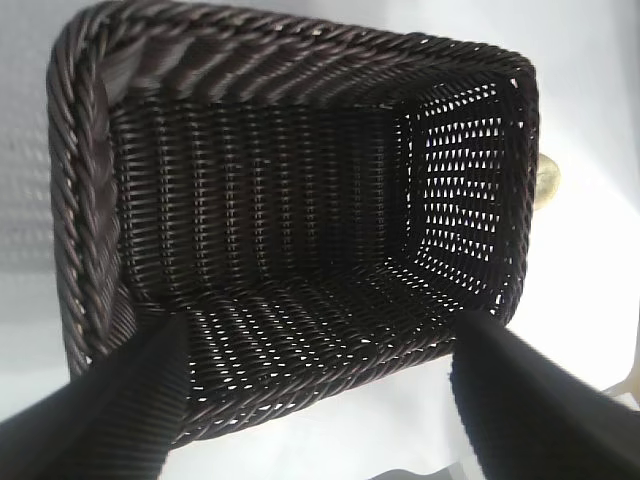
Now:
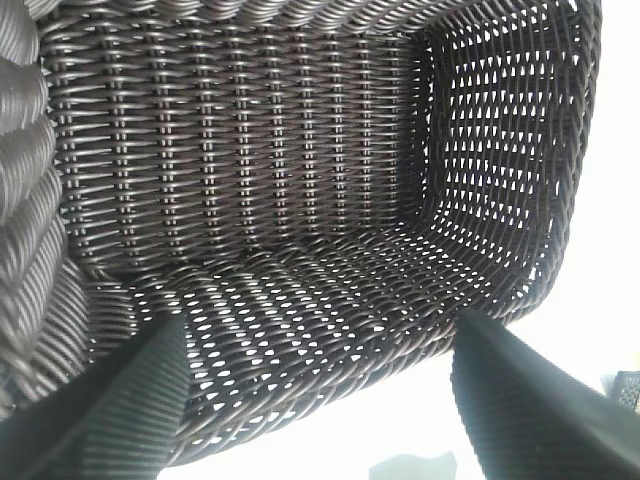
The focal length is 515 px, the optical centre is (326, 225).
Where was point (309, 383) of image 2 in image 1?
[307, 380]
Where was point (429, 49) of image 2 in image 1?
[407, 116]
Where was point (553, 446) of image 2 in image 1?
on the gripper
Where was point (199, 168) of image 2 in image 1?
[222, 213]
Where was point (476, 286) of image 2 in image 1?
[451, 310]
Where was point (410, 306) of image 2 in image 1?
[393, 324]
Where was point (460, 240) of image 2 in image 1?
[438, 272]
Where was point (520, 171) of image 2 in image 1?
[484, 213]
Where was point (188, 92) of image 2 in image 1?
[215, 156]
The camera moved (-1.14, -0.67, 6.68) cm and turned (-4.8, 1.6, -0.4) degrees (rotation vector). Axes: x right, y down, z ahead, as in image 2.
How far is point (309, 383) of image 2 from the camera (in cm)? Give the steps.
Match in image 1: (307, 380)
Lens distortion: small
With the camera's turn undone = (307, 380) rotated by (4.8, -1.6, 0.4) degrees = (292, 334)
Parallax in y = 334 - 383 = -49 px
Pixels from centre = 334 - 225 = 109 px
Depth = (focal length * move down - pixels from centre * move ahead) / parallax = (515 * (-0.67) - 109 * 6.68) / (-49) = (-345.05 - 728.12) / (-49) = -1073.17 / (-49) = 21.9 cm
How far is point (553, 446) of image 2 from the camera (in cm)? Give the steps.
Match in image 1: it moves with the camera, so can't triangulate
Depth by eye ≈ 8.5 cm
